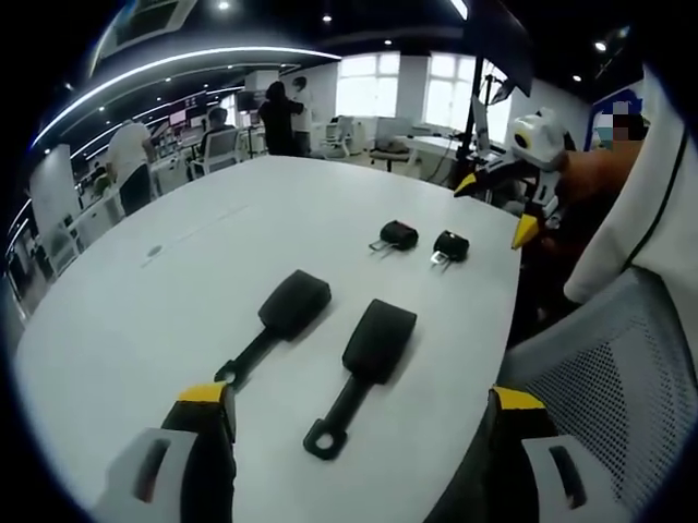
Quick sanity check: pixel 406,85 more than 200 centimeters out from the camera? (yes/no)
Yes

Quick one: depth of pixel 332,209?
43.7 centimeters

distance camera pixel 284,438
14.3 centimeters

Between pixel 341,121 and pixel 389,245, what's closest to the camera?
Pixel 389,245

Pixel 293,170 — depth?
65.8 centimeters

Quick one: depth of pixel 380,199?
49.0 centimeters

